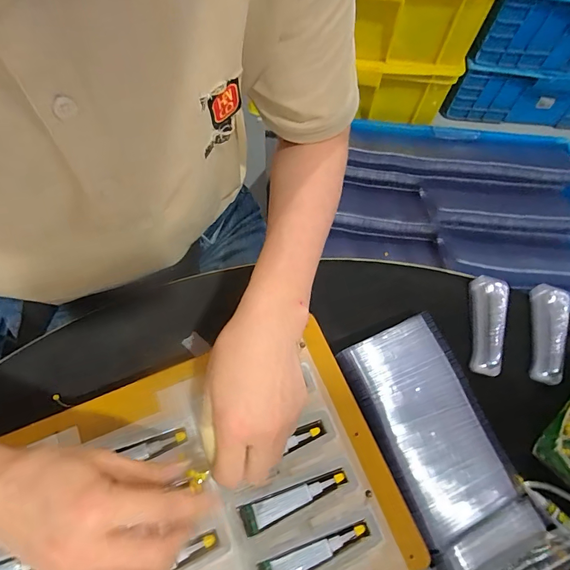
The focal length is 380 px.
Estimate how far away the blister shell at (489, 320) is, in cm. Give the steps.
Opposite edges: (489, 277), (482, 375)
True size ≈ 10.4 cm
Size in pixels = √((489 − 482)² + (375 − 277)²) = 98 px
Distance = focal length × true size / size in pixels = 380 × 10.4 / 98 = 40.3 cm
